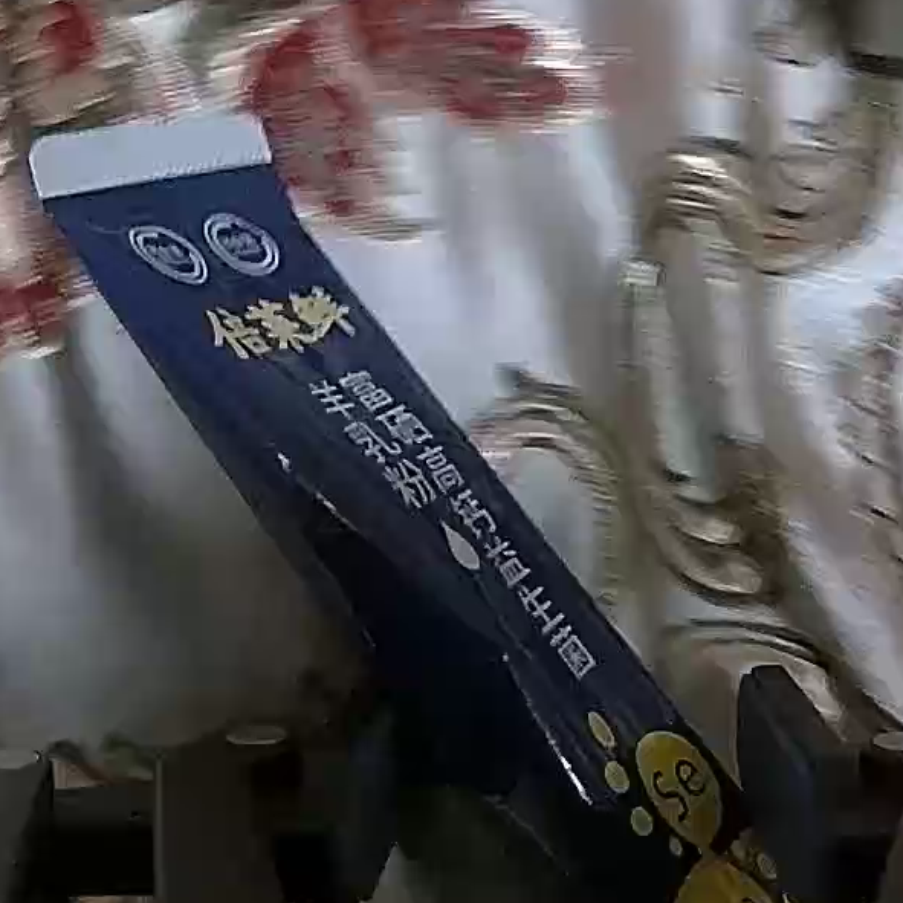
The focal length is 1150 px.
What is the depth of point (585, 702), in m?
0.131
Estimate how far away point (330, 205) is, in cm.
16.9
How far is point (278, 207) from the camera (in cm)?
14.3
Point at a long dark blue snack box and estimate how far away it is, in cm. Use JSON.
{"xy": [521, 695], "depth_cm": 12.6}
